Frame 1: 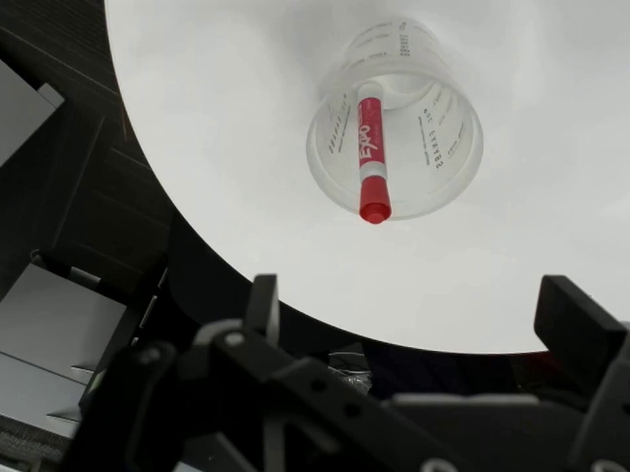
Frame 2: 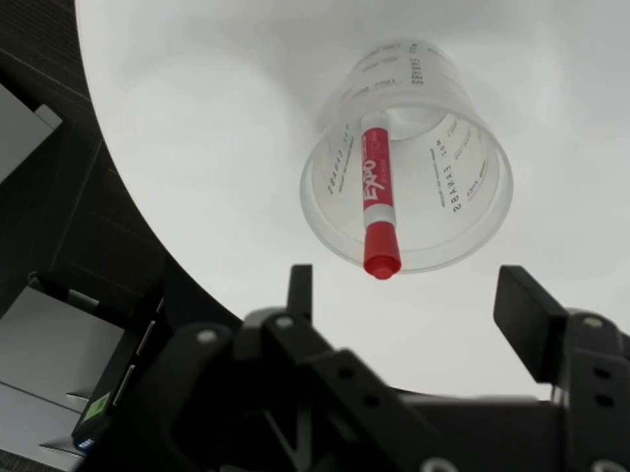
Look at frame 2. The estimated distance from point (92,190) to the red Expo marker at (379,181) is 1157mm.
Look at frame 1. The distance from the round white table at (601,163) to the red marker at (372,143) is 201mm.
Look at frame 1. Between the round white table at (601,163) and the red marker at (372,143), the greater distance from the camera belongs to the round white table.
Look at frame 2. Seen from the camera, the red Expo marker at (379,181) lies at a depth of 256mm.
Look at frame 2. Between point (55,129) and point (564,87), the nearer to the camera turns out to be point (564,87).
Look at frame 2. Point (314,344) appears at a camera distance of 110mm.
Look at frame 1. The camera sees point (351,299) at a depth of 521mm.
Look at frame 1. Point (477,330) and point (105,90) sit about 970mm from each other.
